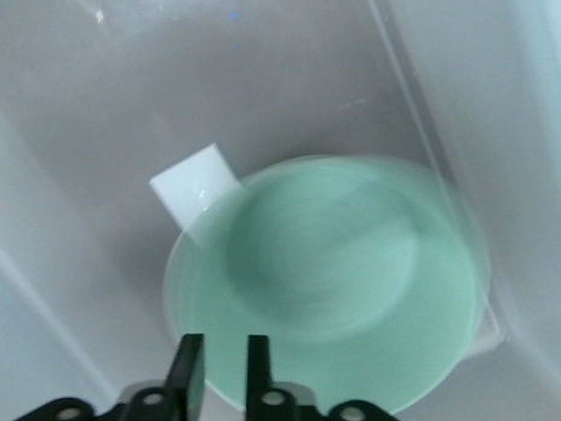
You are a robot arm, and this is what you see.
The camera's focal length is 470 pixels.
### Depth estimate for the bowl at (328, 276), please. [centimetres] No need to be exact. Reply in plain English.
The camera sees the bowl at (328, 276) at a depth of 23 centimetres.

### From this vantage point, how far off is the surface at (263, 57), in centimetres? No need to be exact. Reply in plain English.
The depth at the surface at (263, 57) is 19 centimetres.

